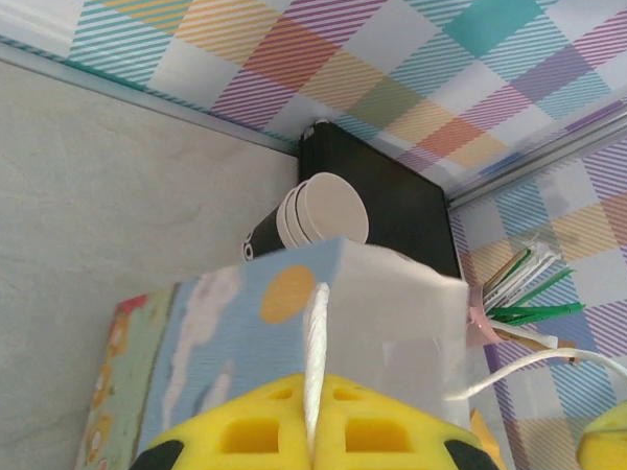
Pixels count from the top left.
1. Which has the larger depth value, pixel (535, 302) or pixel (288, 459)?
Pixel (535, 302).
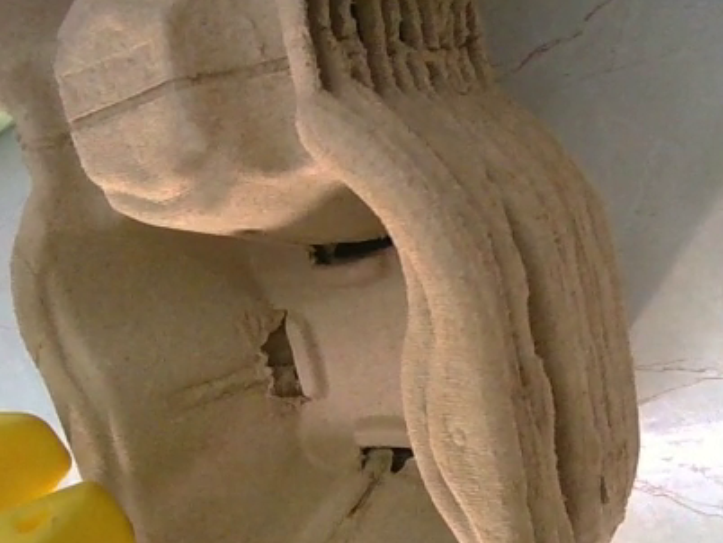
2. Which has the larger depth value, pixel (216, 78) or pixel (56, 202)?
Pixel (56, 202).
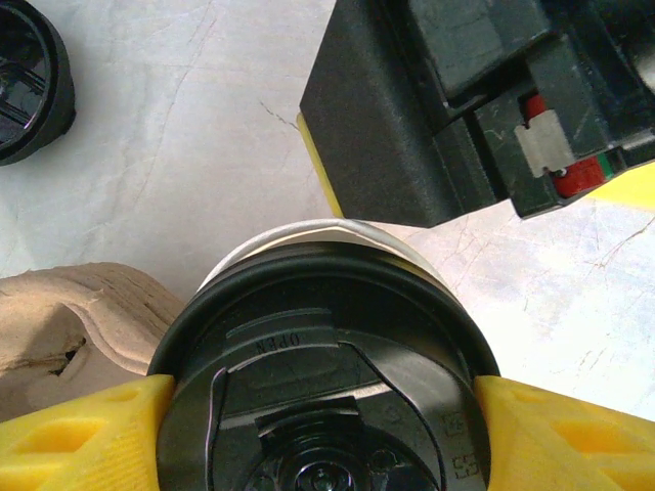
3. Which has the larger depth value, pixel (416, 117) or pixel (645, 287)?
Pixel (645, 287).
